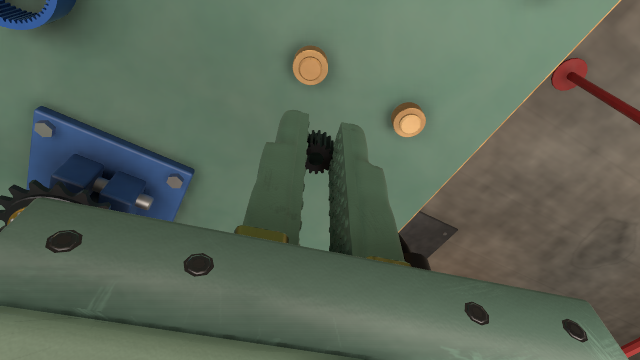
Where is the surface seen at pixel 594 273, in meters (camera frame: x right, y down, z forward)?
(1.249, 0.426, 1.616)

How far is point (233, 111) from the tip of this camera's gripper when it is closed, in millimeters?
95

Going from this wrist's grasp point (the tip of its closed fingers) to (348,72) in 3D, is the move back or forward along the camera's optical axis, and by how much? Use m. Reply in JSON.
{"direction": "forward", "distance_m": 0.059}

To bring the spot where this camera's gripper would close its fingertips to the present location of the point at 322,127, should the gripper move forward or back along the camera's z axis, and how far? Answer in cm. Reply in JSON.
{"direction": "forward", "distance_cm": 8.0}

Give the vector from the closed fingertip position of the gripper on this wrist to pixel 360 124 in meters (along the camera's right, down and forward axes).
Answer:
(0.027, -0.018, 0.079)

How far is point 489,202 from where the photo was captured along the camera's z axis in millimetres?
1370

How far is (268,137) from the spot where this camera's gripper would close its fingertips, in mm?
92

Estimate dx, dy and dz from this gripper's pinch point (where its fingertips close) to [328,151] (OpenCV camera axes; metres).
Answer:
(0.004, 0.006, -0.007)

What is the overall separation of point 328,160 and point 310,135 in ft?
0.047

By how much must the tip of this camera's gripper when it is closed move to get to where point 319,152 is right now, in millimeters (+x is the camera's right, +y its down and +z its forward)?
(0, 7, -6)

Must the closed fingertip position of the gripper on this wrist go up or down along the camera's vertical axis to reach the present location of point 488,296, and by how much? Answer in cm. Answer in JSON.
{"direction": "down", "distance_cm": 4.1}

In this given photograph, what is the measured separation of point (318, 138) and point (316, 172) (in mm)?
15

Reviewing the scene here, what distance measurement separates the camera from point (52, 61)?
0.207 meters

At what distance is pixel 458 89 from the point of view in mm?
217

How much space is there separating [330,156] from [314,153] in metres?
0.013

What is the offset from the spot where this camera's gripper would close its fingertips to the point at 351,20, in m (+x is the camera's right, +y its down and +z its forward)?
(0.017, -0.069, 0.042)

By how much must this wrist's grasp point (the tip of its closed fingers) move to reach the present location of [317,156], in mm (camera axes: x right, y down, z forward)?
(-1, 8, 3)

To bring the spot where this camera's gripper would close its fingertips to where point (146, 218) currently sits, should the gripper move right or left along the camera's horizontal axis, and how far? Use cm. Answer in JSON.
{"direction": "left", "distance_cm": 3.1}

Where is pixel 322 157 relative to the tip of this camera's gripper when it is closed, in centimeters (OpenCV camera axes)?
(0.1, 0.8, 0.0)

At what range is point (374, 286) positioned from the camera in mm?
64
